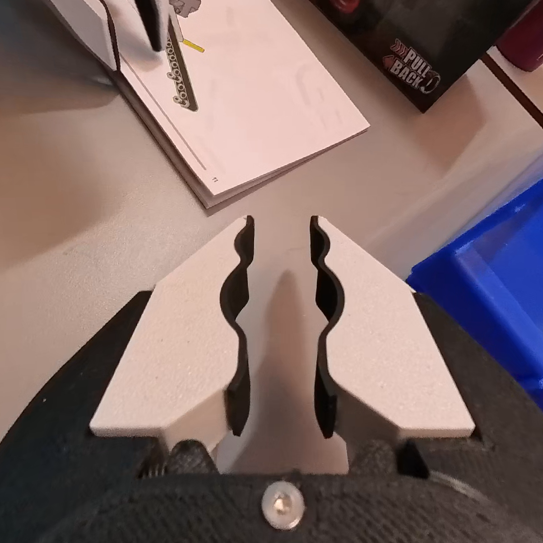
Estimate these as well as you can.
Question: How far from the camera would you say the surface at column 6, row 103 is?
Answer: 0.154 metres.

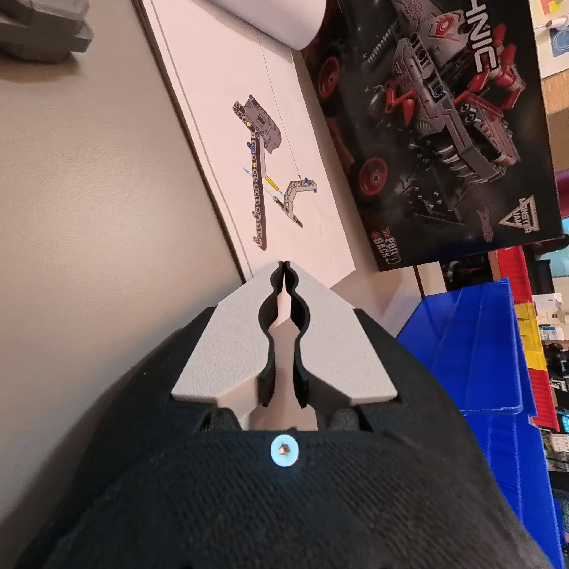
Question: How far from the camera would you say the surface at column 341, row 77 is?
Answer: 0.212 metres.

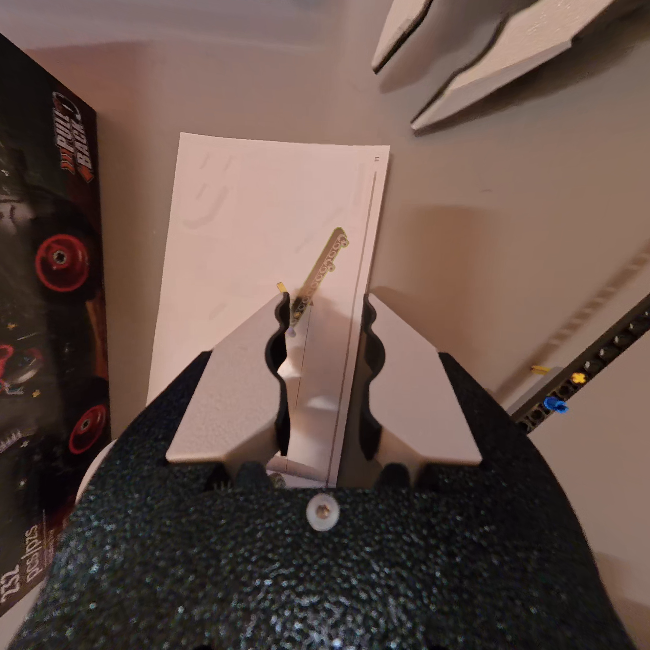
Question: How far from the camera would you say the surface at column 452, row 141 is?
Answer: 0.158 metres.

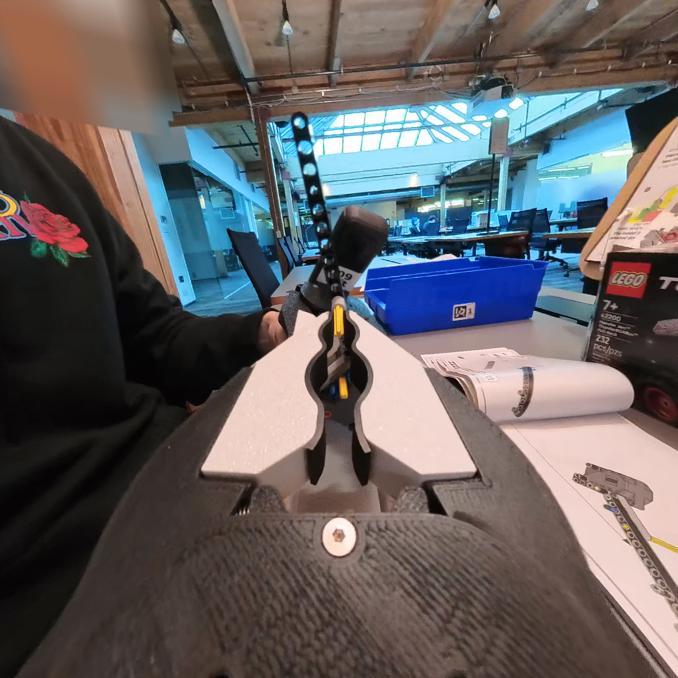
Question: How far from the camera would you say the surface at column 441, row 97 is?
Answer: 4.586 metres.

